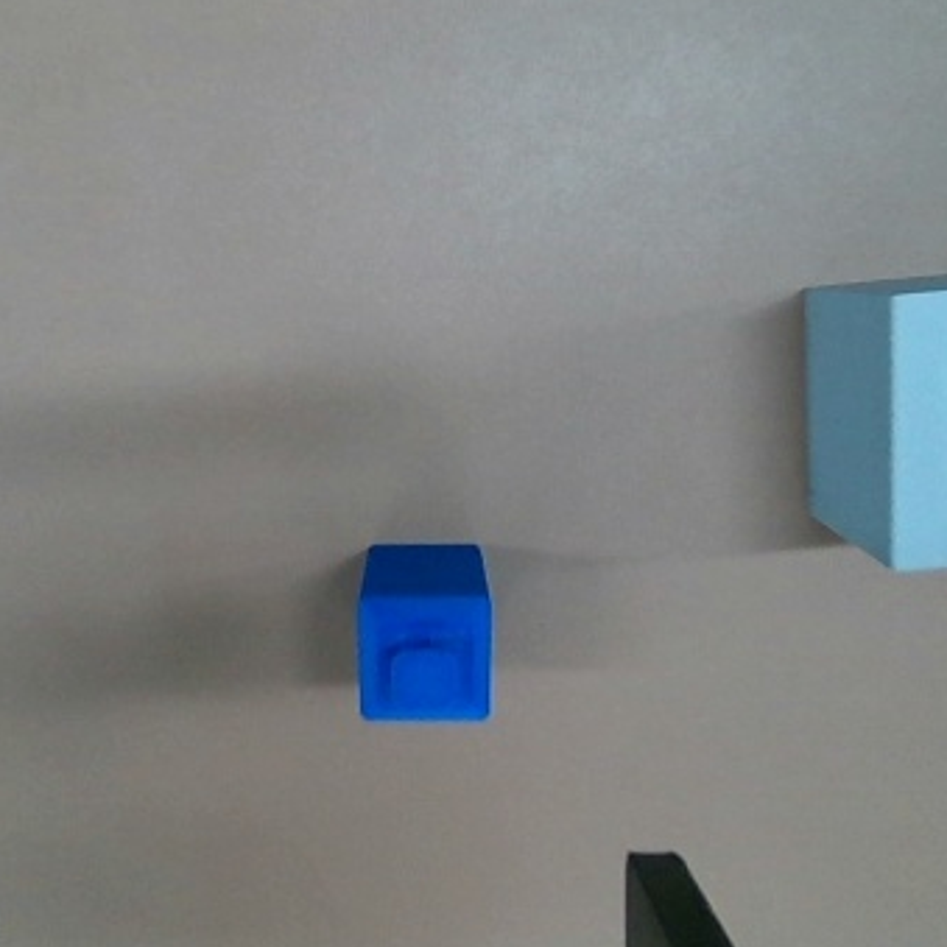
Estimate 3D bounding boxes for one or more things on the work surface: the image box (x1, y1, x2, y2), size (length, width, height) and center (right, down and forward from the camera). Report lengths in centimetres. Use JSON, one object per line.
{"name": "blue cube", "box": [358, 545, 494, 724], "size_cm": [4.6, 4.4, 7.9], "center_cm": [-1.8, 5.4, 39.5]}

